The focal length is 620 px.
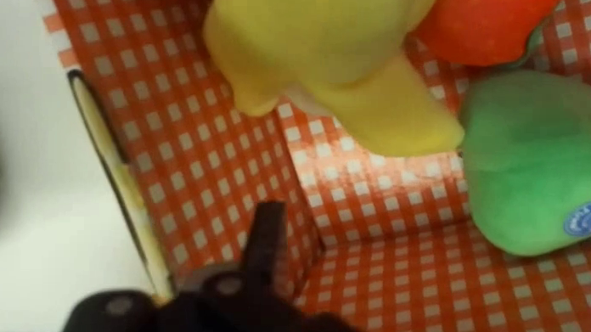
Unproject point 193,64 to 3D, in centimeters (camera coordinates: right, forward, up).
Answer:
(-3.7, 22.7, 3.7)

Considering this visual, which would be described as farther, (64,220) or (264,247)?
(64,220)

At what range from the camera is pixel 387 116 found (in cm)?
19.9

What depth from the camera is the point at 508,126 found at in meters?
0.206

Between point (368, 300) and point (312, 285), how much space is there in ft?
0.096

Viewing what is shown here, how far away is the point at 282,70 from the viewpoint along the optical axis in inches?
7.53

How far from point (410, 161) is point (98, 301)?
17.7 centimetres

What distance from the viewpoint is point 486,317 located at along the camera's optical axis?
0.688 ft

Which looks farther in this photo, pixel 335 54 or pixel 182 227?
pixel 182 227

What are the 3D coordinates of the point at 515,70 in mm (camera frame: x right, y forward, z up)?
(80, 222, 35)

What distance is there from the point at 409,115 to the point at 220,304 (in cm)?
11.0

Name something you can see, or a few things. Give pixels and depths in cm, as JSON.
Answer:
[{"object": "green pear", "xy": [566, 154], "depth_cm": 19.7}]

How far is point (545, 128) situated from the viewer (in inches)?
7.93

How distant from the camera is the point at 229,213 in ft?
0.753

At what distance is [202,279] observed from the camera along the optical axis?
119 mm

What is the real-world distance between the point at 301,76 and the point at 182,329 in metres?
0.098

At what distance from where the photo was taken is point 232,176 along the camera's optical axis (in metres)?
0.234

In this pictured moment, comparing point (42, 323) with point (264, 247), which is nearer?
point (264, 247)
